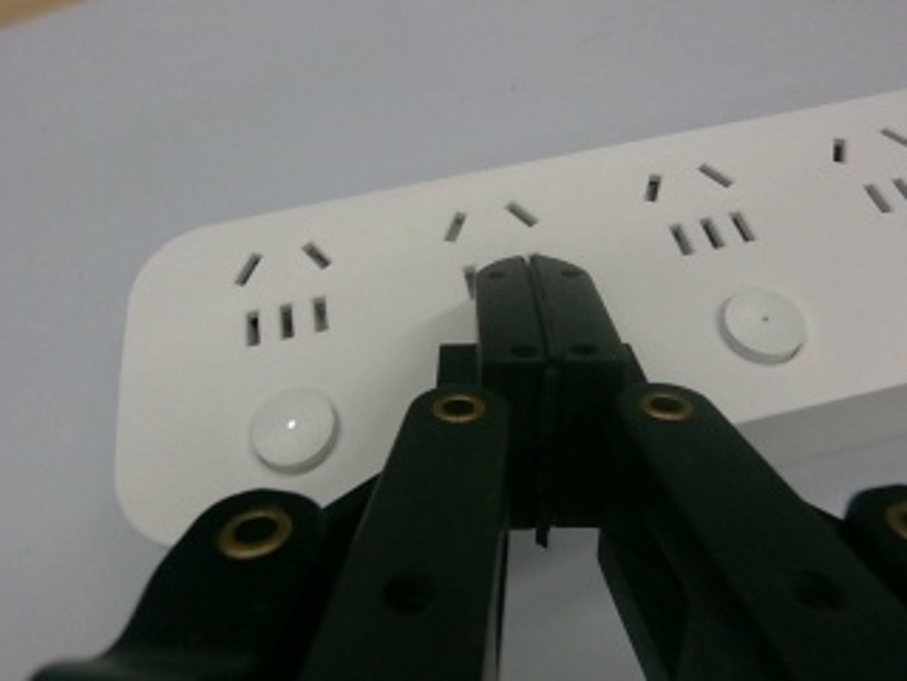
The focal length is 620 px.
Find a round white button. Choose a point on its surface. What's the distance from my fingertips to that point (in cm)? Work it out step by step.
Where the fingertips would meet: pixel (512, 314), depth ≈ 10.8 cm
Round white button: pixel (761, 322), depth ≈ 10.9 cm
Ahead = object depth − fingertip depth = 10.9 − 10.8 = 0.1 cm
Right of the fingertips ≈ 4.5 cm
Down from the fingertips ≈ 0.1 cm
Distance = √(ahead² + right² + down²) = √(0.1² + 4.5² + 0.1²) = 4.5 cm
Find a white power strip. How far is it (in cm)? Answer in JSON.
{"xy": [829, 251], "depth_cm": 11.8}
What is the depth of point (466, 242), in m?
0.124
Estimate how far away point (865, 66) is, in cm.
19.0
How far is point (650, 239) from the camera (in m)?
0.122
